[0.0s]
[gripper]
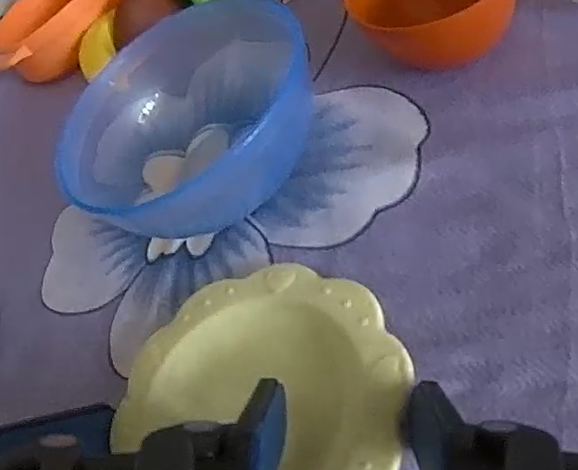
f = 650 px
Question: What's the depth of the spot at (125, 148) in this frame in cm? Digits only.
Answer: 26.6

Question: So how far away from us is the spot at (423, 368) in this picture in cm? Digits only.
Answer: 17.7

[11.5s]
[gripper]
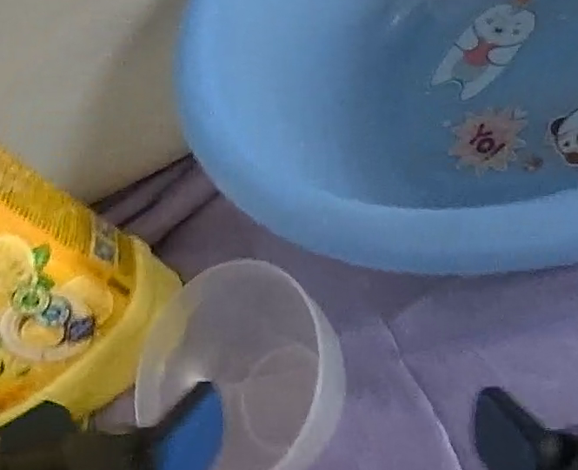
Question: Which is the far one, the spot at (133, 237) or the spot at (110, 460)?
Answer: spot at (133, 237)

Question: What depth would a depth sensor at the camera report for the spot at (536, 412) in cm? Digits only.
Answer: 19.7

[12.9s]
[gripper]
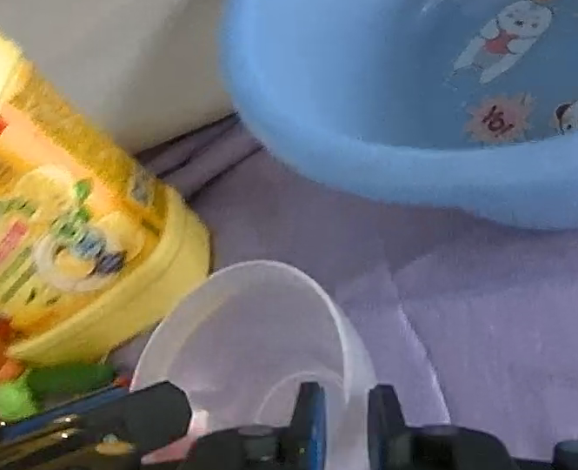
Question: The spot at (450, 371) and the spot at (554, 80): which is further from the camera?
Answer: spot at (554, 80)

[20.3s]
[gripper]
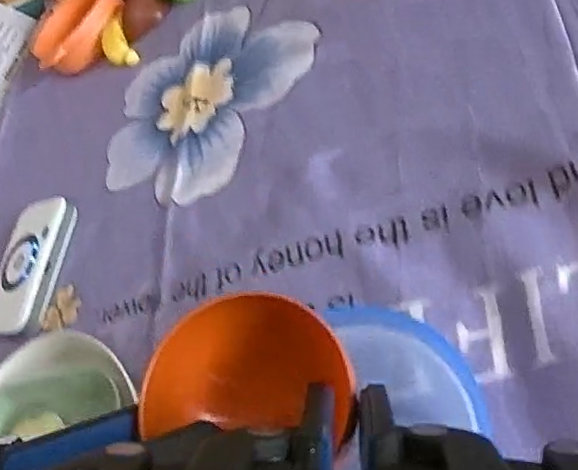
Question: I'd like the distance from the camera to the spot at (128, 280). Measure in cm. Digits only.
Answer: 37.2

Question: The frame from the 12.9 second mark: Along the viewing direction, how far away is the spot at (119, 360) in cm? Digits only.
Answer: 35.9

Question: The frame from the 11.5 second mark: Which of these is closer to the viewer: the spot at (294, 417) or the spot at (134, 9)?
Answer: spot at (294, 417)

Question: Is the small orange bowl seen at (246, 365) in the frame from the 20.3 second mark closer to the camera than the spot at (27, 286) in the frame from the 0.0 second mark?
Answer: Yes

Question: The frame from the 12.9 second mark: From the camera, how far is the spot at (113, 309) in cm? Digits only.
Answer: 33.7

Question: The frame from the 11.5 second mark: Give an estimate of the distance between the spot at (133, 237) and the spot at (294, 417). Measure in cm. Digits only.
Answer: 13.0

